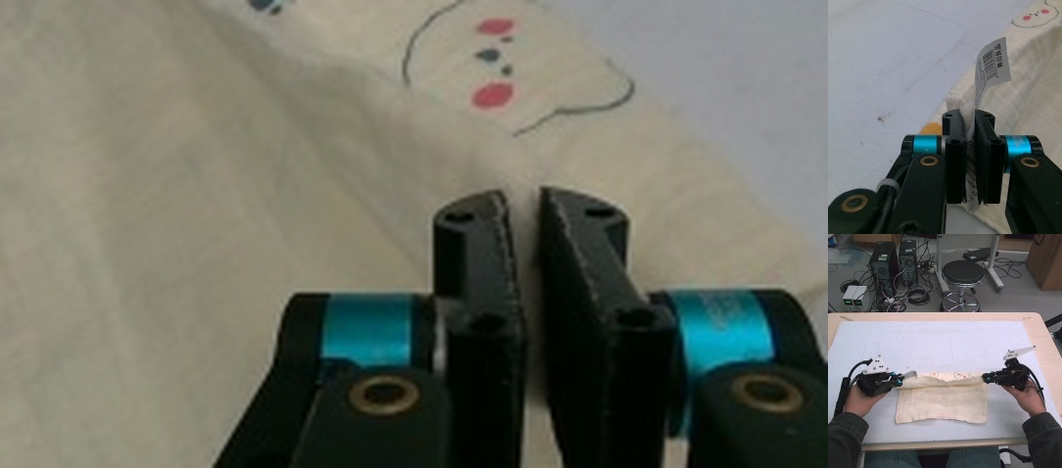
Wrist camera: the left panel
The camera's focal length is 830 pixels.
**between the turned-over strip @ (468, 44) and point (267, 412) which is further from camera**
Farther: the turned-over strip @ (468, 44)

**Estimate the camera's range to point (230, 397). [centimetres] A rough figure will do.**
18 cm or so.

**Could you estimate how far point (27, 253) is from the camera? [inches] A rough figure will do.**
Approximately 9 in.

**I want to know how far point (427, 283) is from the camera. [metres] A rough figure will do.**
I'd estimate 0.18 m.

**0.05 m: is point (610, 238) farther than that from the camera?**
yes

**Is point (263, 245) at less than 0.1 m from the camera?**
no

